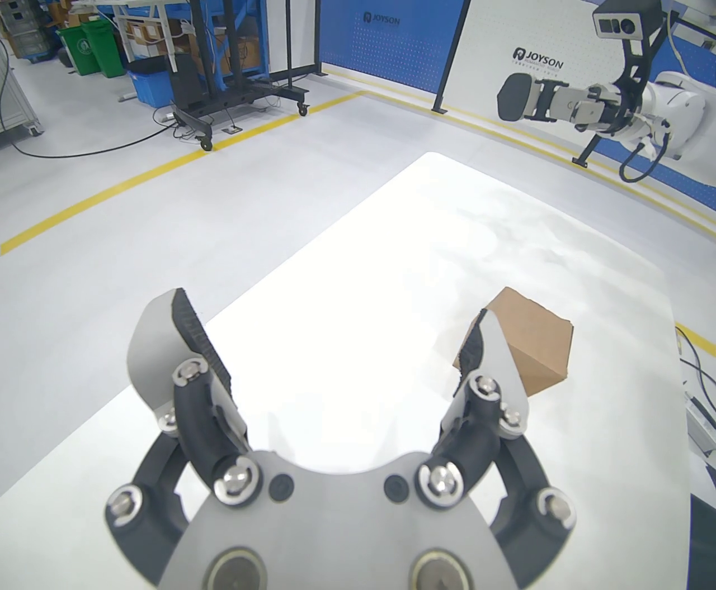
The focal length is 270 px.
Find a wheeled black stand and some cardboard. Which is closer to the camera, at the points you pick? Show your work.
Wheeled black stand: pixel (244, 91), depth ≈ 206.4 cm
Cardboard: pixel (538, 337), depth ≈ 27.1 cm
Depths: 27.1 < 206.4
Answer: cardboard
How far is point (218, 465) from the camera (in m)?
0.06
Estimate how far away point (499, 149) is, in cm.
232.4
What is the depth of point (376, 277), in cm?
39.3
